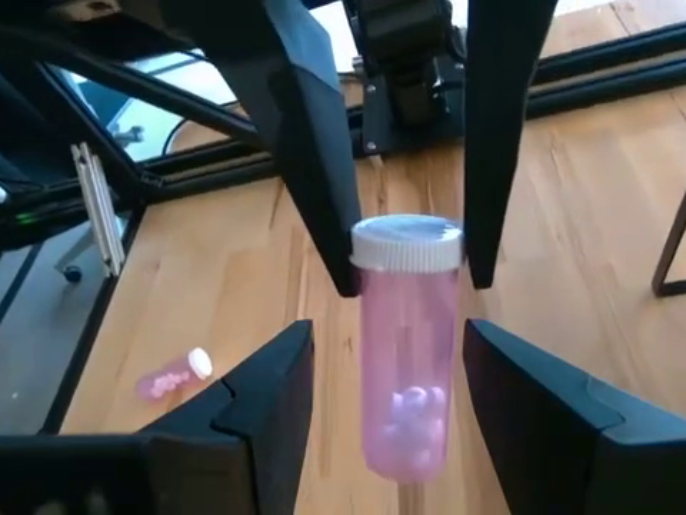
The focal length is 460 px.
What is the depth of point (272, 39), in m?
0.088
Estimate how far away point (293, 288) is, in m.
0.436
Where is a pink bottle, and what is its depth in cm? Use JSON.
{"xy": [408, 245], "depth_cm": 9.6}
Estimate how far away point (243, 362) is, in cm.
8.0
